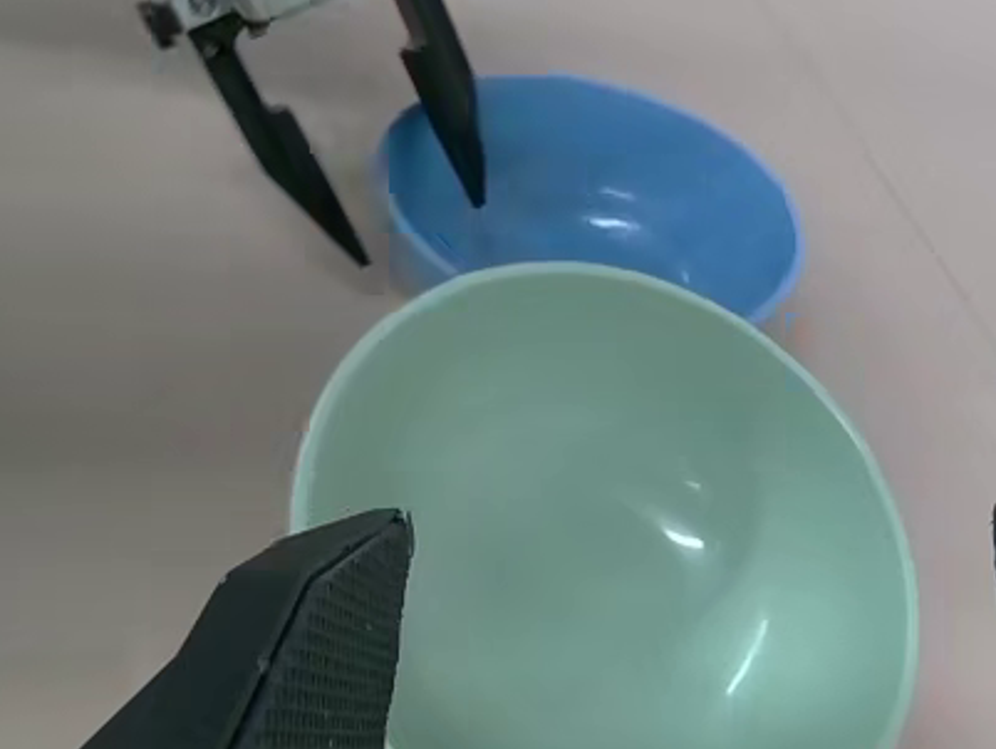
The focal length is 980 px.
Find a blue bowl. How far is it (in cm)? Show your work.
Location: (608, 177)
Edge pixels: (383, 174), (790, 210)
Span in the image = √((790 - 383)² + (210 - 174)²) = 409 px
Physical span ≈ 13.5 cm
Depth = focal length × physical span / span in the image = 980 × 13.5 / 409 = 32.3 cm
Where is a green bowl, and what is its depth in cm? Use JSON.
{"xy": [662, 641], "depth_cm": 24.9}
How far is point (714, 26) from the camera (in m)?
0.52
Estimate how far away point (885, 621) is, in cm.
21.5
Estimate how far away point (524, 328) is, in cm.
22.9
